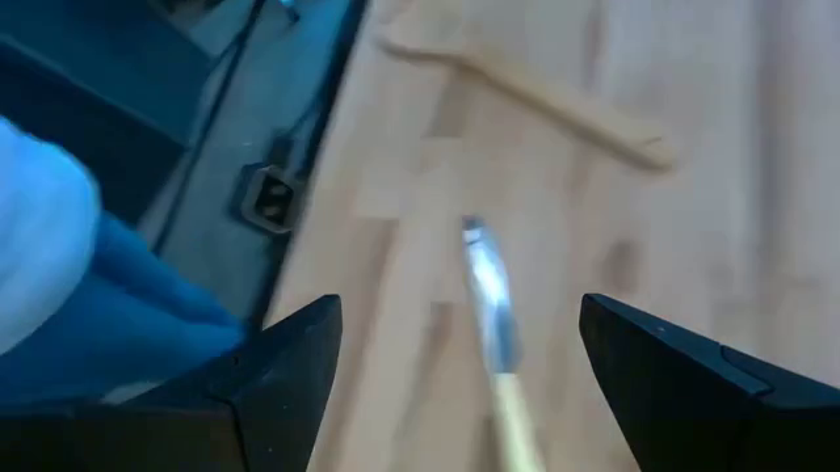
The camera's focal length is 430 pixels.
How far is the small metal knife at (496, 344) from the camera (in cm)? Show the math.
Real span ~ 2.2 cm
Edges: (481, 348), (516, 341)
Span in the image = sqrt((516 - 481)**2 + (348 - 341)**2) = 36 px
Distance = focal length * real span / span in the image = 430 * 2.2 / 36 = 26.3 cm
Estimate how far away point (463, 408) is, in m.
0.26
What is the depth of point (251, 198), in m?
0.33
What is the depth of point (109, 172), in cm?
185.3
